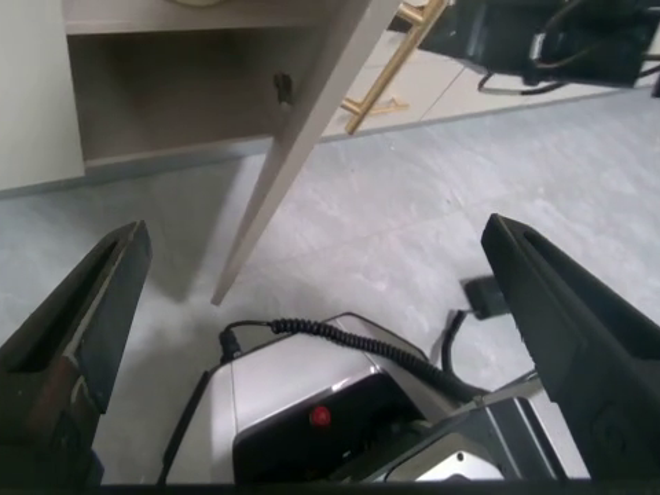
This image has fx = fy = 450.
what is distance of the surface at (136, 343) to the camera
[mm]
762 mm
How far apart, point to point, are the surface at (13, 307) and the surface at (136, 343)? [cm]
20.6 cm
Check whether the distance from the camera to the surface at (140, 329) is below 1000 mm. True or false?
True
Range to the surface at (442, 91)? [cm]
98.1 cm
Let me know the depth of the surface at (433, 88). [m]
0.954 m
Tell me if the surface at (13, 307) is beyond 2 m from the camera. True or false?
False
